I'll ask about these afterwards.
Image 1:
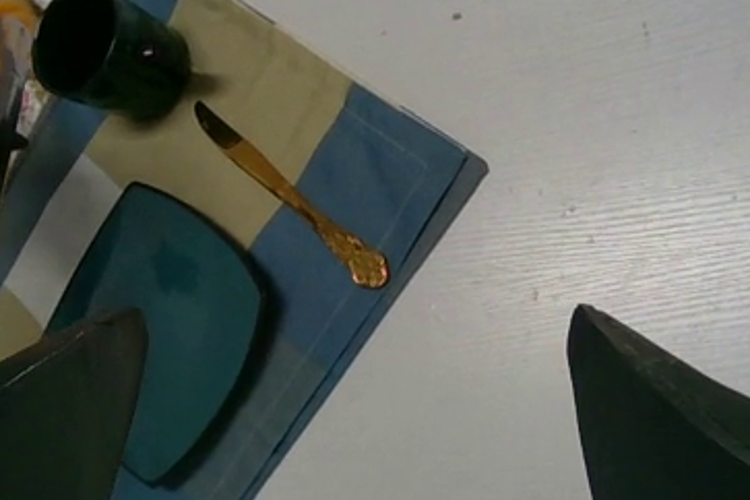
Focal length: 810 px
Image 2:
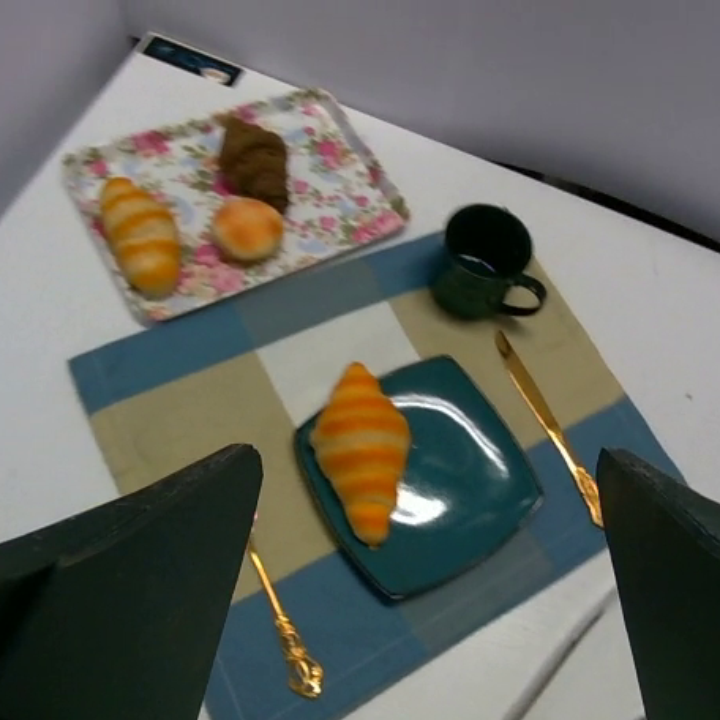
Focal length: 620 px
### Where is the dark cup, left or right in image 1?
left

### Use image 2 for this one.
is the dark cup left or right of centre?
right

